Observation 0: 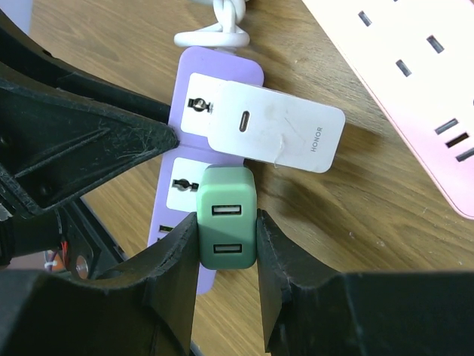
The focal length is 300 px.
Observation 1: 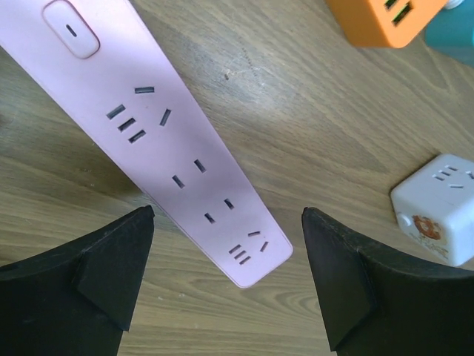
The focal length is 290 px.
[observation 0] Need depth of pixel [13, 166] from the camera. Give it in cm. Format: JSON {"value_cm": 14.4}
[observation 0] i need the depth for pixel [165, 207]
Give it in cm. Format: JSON {"value_cm": 18.7}
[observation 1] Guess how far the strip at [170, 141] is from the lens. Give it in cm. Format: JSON {"value_cm": 12.7}
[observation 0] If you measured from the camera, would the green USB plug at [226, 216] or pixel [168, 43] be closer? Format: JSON {"value": "green USB plug at [226, 216]"}
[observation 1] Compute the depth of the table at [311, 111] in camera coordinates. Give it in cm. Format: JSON {"value_cm": 18.1}
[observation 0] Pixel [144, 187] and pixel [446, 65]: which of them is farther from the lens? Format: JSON {"value": "pixel [144, 187]"}
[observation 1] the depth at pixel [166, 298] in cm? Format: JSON {"value_cm": 20.6}
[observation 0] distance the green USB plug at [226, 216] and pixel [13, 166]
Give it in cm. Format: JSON {"value_cm": 10.8}
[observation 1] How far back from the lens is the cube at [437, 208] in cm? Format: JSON {"value_cm": 20.2}
